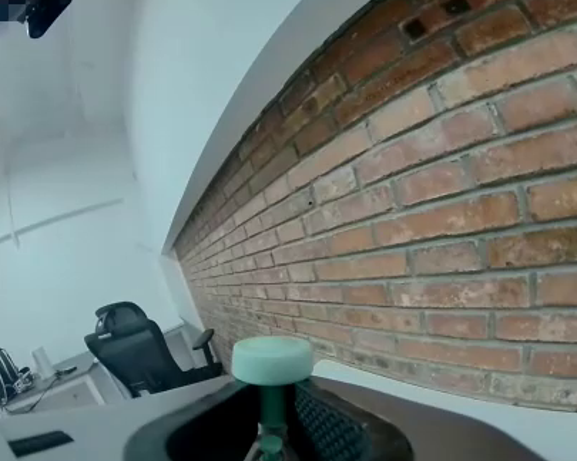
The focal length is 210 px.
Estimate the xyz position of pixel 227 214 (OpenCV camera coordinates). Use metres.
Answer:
(-0.249, -0.071, 0.866)

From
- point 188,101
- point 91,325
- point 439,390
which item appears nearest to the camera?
point 439,390

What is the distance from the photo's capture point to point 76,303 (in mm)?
1421

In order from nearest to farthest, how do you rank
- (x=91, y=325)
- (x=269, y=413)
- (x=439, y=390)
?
(x=269, y=413), (x=439, y=390), (x=91, y=325)

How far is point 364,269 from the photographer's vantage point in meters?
0.43

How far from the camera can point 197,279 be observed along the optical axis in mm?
1596

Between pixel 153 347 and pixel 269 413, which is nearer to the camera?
pixel 269 413

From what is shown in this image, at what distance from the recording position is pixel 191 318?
6.540 feet

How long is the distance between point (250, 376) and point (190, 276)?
1936 millimetres

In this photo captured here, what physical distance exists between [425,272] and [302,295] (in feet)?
1.16

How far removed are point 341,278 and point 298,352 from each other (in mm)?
410

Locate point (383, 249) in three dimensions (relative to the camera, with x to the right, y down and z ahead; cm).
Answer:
(17.9, 3.2, 38.9)

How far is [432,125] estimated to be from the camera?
28.4 cm

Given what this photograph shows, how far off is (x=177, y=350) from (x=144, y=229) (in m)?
1.30

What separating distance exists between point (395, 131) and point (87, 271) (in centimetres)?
249.5

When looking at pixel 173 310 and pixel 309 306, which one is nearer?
pixel 309 306

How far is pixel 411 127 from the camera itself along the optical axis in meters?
0.31

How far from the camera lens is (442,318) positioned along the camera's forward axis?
12.22 inches

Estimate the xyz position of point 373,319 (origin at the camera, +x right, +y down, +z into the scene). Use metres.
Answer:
(0.189, 0.187, 0.425)

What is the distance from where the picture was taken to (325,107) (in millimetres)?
417

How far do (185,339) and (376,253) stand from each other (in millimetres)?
1853

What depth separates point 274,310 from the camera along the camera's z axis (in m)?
0.75

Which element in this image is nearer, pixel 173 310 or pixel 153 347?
pixel 153 347
